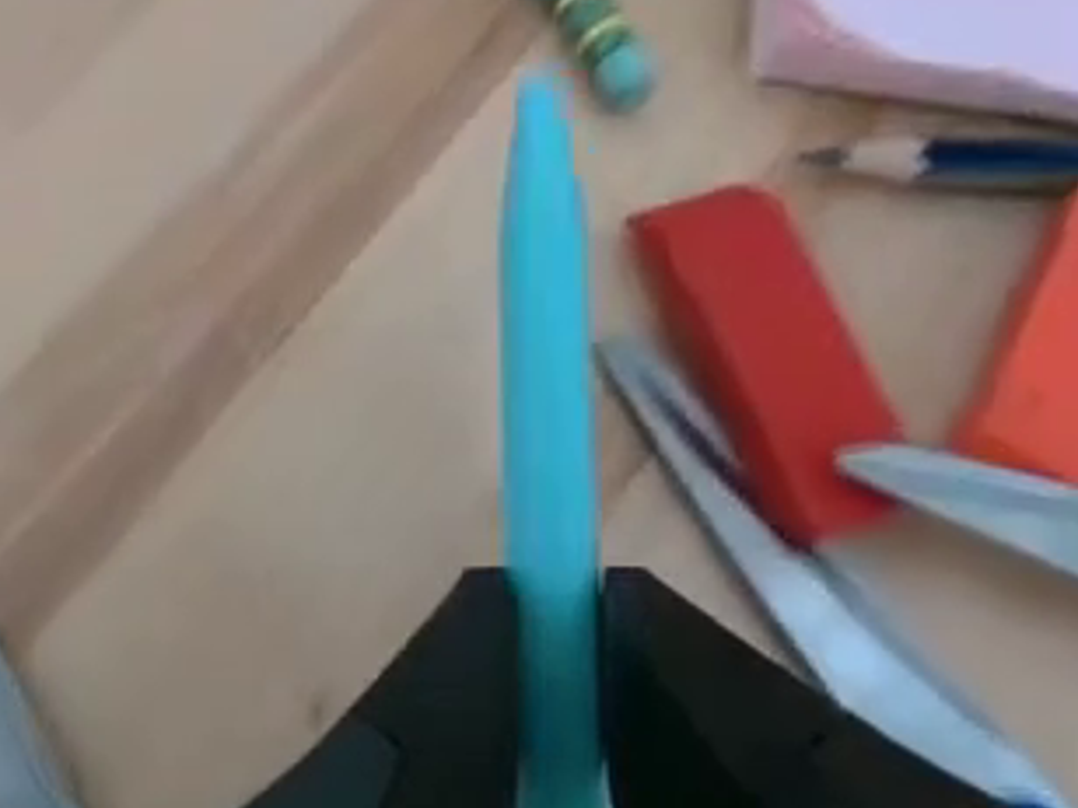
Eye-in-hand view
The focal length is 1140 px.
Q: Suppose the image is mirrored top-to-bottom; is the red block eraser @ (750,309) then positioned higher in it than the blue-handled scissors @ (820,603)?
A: no
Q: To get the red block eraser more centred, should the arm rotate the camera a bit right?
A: yes
